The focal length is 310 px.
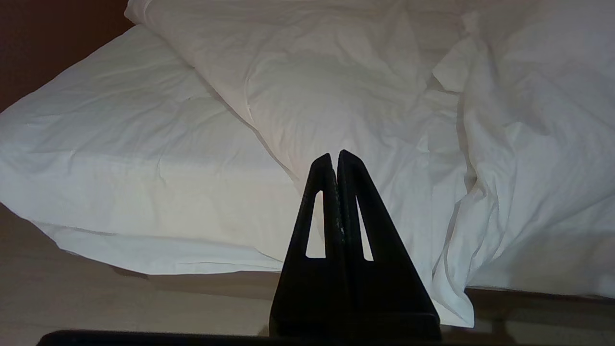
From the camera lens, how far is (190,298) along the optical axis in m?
0.933

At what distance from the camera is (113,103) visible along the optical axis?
556 millimetres

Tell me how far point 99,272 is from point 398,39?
110.7cm

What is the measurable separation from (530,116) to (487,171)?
4.12 inches

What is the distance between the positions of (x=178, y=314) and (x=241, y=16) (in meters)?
0.815

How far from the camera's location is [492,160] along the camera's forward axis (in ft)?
1.198

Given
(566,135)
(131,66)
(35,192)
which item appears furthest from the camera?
(131,66)

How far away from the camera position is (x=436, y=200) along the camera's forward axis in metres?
0.360

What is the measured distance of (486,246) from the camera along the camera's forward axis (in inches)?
13.67

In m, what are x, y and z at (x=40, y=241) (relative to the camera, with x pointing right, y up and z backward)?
(-0.944, -0.228, -1.090)

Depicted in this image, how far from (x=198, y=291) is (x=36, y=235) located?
0.671 meters

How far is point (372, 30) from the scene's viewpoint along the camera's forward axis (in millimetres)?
603

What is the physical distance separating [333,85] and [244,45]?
19.6 cm

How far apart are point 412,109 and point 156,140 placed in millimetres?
397

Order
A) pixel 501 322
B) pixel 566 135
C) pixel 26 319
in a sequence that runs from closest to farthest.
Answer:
pixel 566 135 → pixel 501 322 → pixel 26 319

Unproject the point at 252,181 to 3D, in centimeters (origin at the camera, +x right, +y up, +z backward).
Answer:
(-8.0, -0.7, -45.5)

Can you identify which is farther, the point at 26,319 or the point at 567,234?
the point at 26,319

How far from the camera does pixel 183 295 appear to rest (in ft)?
3.082

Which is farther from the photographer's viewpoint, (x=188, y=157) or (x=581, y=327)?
(x=581, y=327)

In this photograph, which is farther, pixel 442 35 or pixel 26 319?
pixel 26 319

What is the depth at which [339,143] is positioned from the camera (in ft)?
1.244

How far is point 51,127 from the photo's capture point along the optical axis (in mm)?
529

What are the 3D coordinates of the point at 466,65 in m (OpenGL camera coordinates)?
(0.270, 0.191, -0.529)
